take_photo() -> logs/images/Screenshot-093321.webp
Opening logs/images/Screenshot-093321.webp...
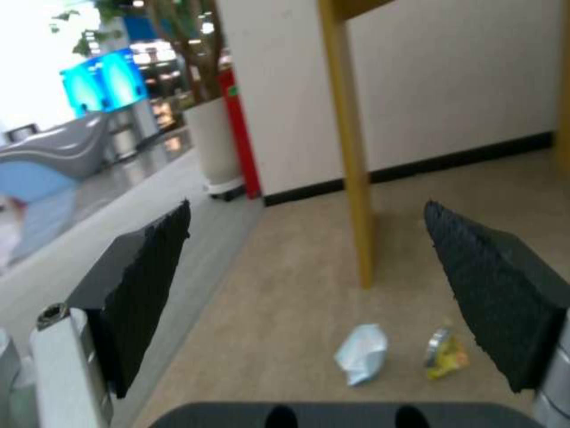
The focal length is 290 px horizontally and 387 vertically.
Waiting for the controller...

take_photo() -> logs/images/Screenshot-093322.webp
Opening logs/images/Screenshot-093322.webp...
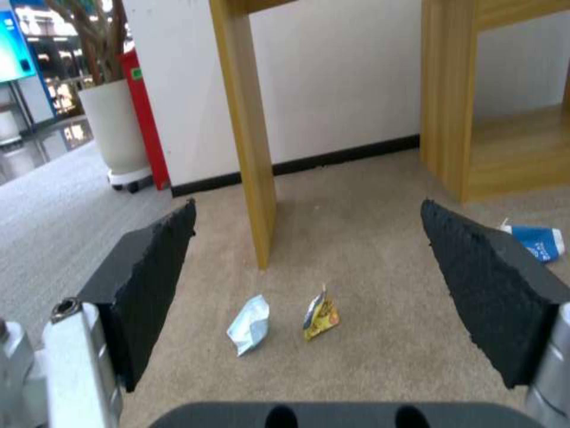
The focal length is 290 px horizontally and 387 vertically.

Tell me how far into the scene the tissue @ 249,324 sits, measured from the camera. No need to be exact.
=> It's roughly 628 mm from the lens.
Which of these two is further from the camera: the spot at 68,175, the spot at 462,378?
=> The spot at 68,175, it's more distant.
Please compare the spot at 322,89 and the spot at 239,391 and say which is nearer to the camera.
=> The spot at 239,391.
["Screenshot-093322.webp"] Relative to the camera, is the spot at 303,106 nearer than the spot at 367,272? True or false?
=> false
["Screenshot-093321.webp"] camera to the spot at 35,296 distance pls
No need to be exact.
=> 1623 mm, roughly.
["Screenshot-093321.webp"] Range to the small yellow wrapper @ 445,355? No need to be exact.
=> The small yellow wrapper @ 445,355 sits about 553 mm away.
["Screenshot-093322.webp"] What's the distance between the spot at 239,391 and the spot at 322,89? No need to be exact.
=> Approximately 1042 mm.
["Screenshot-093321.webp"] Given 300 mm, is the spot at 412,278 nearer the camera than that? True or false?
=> false
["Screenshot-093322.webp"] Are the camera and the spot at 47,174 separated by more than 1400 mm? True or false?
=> true
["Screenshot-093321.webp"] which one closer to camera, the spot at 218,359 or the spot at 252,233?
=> The spot at 218,359.
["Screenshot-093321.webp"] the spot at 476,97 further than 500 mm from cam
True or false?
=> true
